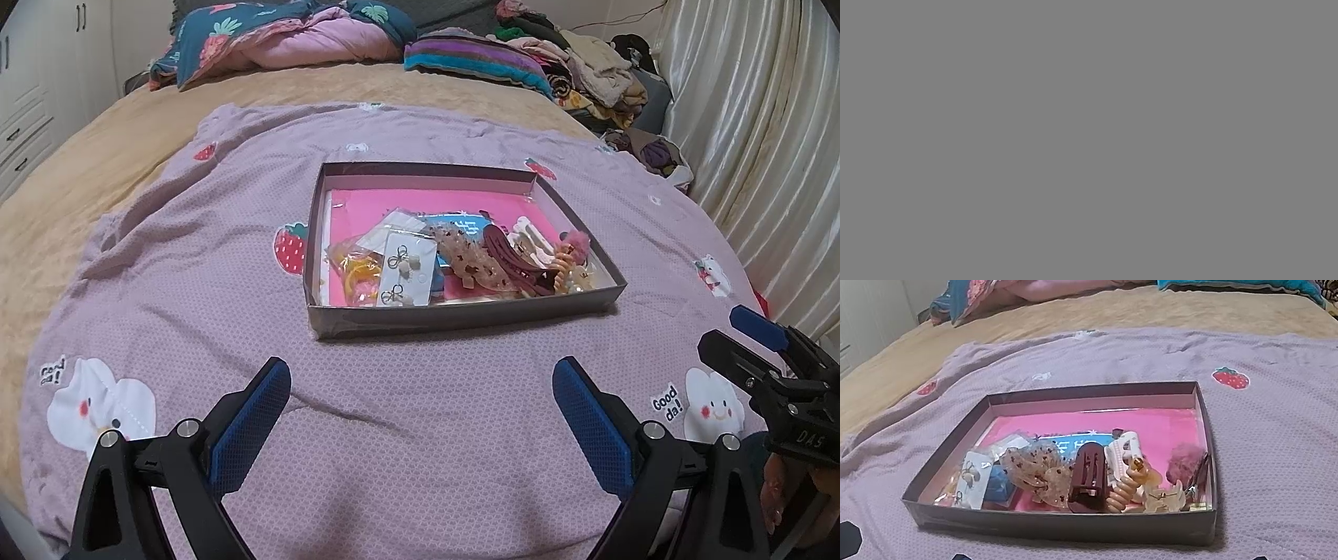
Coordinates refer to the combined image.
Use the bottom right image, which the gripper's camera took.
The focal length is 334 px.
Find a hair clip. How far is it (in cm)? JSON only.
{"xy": [1087, 479], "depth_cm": 30.4}
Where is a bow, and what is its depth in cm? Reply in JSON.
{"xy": [1039, 469], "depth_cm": 31.6}
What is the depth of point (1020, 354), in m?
0.663
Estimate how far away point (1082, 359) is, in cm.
58.7
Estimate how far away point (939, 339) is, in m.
1.105
